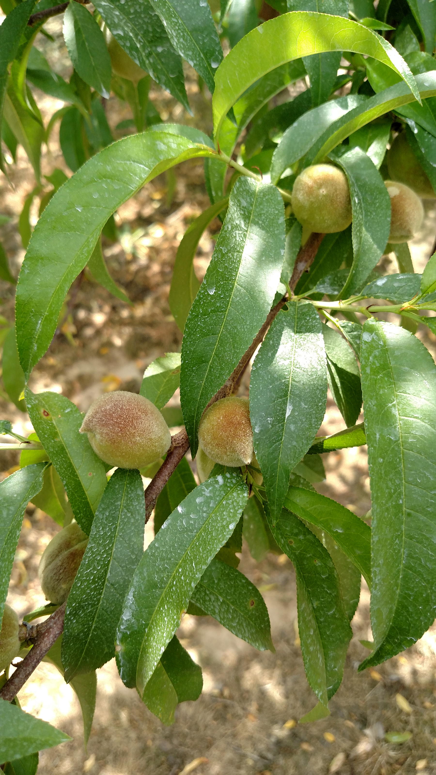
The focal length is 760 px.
The unripe peach at (x=126, y=430) is approximately 3.2 centimeters in width.
Physically, the green leaf at (x=231, y=296) is about 10.8 centimeters in length.
Going straight from the unripe peach at (x=126, y=430) to the green leaf at (x=231, y=296) covers 7.2 centimeters.
The camera is separated from the green leaf at (x=231, y=296) by 29.9 centimeters.
